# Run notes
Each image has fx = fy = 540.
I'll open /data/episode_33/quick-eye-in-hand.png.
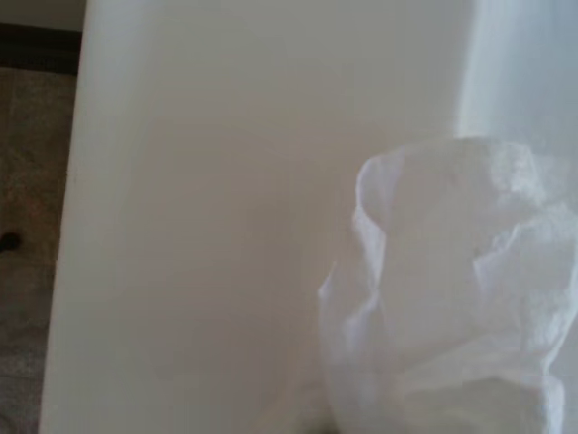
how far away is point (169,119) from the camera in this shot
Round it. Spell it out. eight inches
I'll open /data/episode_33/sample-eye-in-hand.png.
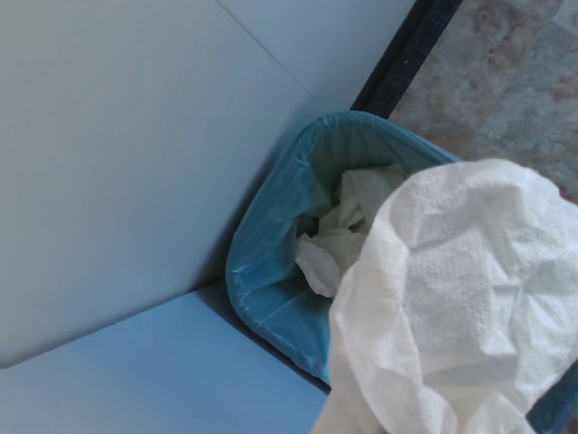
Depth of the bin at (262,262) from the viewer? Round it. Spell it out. twenty-three inches
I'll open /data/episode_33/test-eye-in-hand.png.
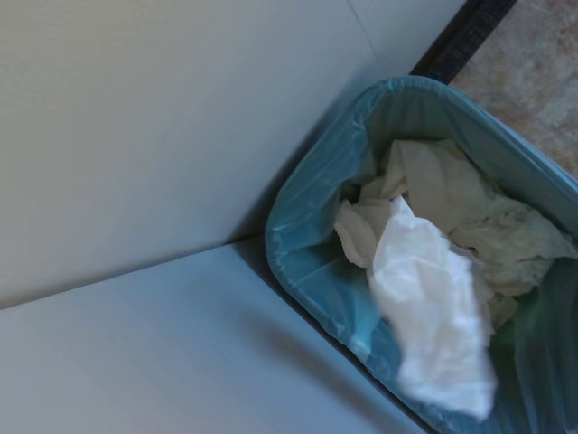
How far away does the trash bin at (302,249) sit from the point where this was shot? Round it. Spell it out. twenty-four inches
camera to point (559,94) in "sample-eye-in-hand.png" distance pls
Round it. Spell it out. thirty-two inches
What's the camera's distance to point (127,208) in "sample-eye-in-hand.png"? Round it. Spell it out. fourteen inches
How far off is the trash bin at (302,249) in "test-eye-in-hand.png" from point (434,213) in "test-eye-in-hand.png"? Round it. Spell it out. seven inches
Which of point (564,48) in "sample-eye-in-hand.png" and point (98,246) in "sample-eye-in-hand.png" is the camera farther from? point (564,48) in "sample-eye-in-hand.png"
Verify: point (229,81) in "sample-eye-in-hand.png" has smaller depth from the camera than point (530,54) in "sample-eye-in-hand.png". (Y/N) Y
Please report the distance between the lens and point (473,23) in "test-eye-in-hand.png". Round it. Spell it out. thirty inches
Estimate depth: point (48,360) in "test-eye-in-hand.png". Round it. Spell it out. twelve inches
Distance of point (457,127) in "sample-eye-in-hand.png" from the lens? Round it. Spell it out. thirty-three inches
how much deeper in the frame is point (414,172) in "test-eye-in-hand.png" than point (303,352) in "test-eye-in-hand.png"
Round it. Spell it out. six inches
